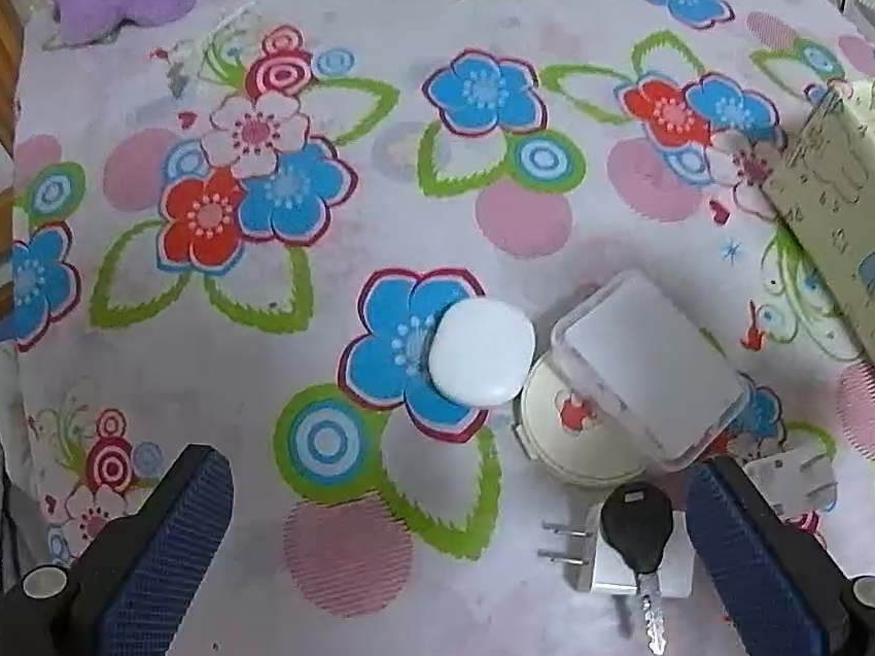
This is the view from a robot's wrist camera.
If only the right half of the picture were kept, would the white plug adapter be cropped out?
no

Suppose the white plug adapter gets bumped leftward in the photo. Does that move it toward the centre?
yes

